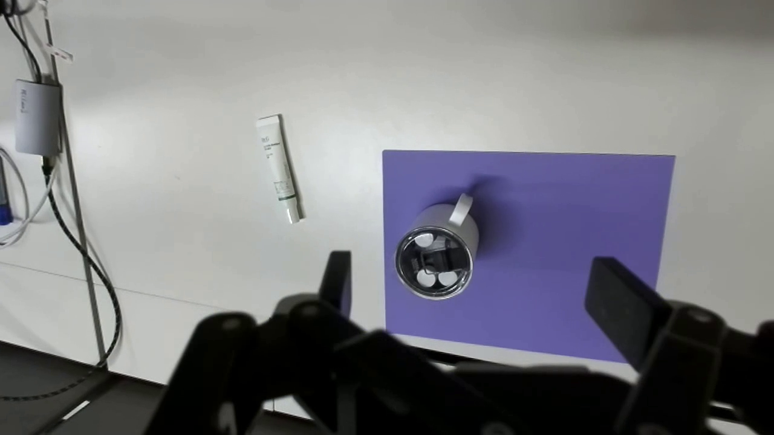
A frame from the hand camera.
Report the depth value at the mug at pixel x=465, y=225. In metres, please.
approximately 0.498 metres

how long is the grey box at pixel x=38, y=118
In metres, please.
approximately 0.105 metres

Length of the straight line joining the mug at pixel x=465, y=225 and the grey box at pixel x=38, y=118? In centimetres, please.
approximately 63.8 centimetres

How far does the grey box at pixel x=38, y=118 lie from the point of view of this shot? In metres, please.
approximately 0.651 metres

